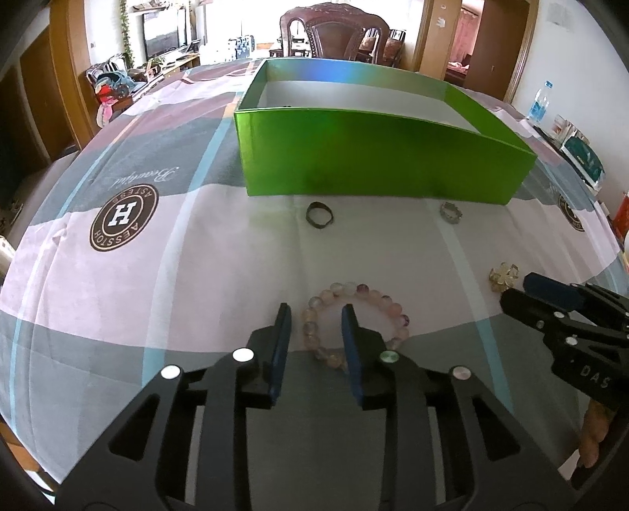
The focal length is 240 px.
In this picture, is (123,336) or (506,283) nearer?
(123,336)

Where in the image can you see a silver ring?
[450,212]

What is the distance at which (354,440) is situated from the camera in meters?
0.09

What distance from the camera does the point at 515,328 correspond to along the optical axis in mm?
128

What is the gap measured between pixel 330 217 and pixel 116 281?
0.17 metres

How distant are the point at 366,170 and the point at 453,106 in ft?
0.82

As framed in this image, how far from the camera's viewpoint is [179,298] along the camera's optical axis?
0.13 meters

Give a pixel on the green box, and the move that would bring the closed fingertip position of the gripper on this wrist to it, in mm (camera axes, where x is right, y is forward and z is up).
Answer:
[374,157], offset (42, 29, 100)

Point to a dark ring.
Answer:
(319, 215)

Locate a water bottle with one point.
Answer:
(537, 104)

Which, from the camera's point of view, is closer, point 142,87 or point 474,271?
point 474,271

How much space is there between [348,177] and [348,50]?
3.152 feet

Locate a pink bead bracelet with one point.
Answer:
(387, 301)

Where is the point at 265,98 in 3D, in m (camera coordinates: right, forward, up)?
(-0.064, 0.268, 0.197)

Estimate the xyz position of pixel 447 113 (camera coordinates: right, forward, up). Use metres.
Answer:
(0.201, 0.285, 0.207)

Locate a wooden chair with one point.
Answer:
[334, 35]

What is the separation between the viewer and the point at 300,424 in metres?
0.10

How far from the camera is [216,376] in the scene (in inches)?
2.53

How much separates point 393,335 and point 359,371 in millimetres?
61

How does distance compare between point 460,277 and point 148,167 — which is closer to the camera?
point 460,277

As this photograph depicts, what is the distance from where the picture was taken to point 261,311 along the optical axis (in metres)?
0.13

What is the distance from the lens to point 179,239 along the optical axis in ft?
0.51

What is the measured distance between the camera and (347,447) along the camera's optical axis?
8.9 cm
